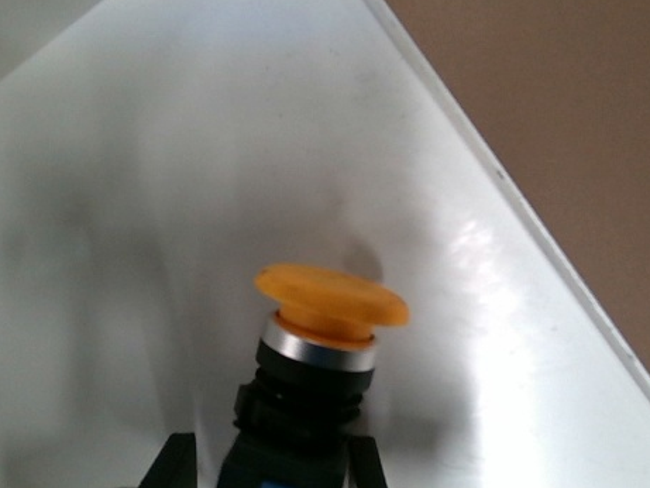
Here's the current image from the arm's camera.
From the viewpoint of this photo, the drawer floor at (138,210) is 162 mm away.
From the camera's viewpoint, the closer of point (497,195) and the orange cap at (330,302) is the orange cap at (330,302).
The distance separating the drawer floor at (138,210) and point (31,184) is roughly 35 mm.
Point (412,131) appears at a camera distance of 155 mm.
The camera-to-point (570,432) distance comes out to 153 mm.
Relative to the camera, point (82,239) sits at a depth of 164 mm.
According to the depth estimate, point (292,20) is 157 mm from the camera.
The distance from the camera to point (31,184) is 165 mm.
